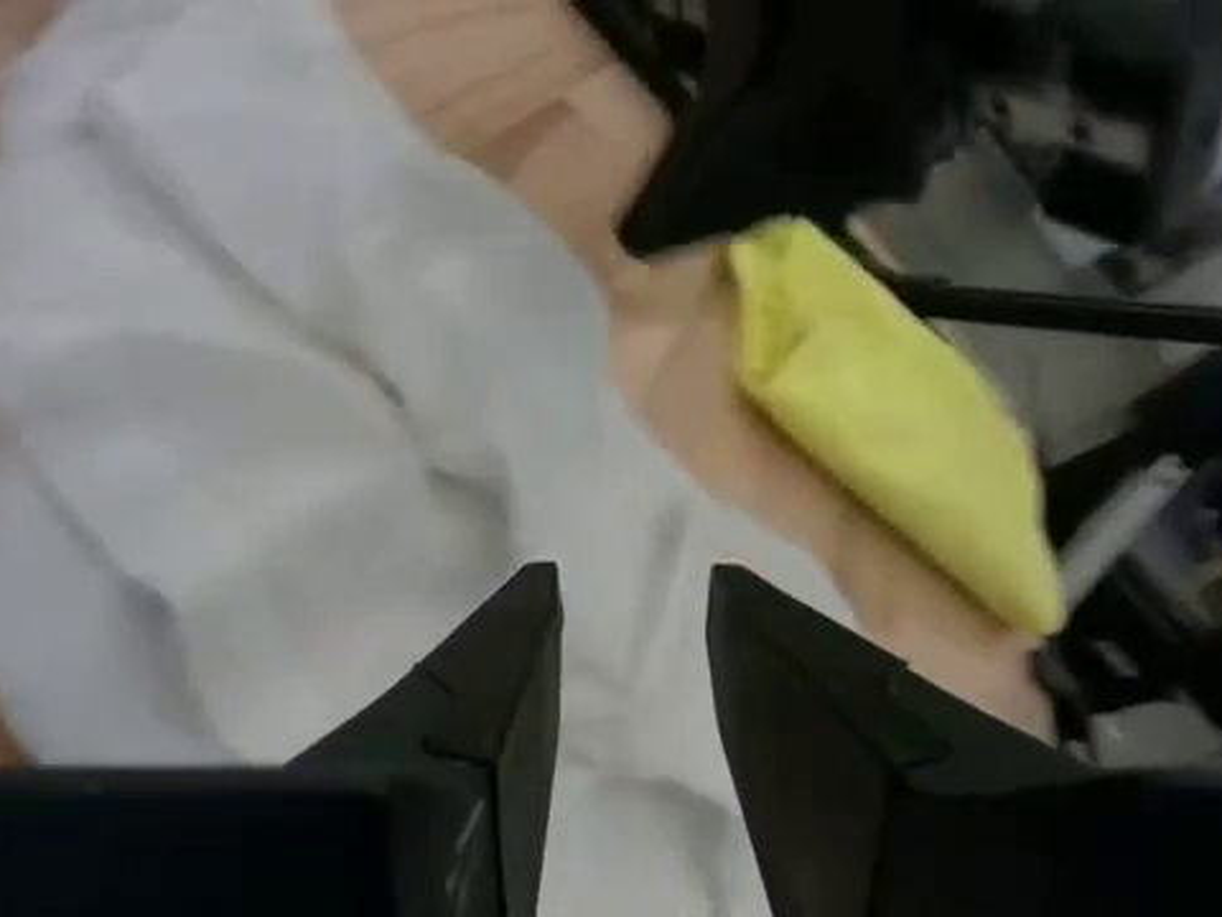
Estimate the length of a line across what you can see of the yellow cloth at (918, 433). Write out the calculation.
Real size ~ 27.2 cm
Opposite edges: (735, 273), (1051, 549)
Size in pixels = sqrt((1051 - 735)**2 + (549 - 273)**2) = 420 px
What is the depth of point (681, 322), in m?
0.446
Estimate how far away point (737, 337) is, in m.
0.477
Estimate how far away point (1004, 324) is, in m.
0.588
